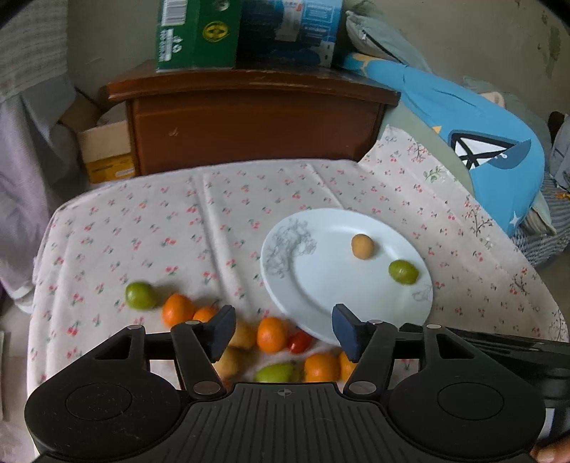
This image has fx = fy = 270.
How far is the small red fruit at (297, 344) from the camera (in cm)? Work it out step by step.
Physical span: about 2.1 cm
Edges: (290, 352), (308, 334)
Apparent span = sqrt((308 - 290)^2 + (352 - 334)^2) = 25 px
Depth = focal length * physical span / apparent span = 270 * 2.1 / 25 = 22.7 cm
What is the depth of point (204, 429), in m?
0.04
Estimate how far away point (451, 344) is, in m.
0.08
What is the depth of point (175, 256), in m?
0.28
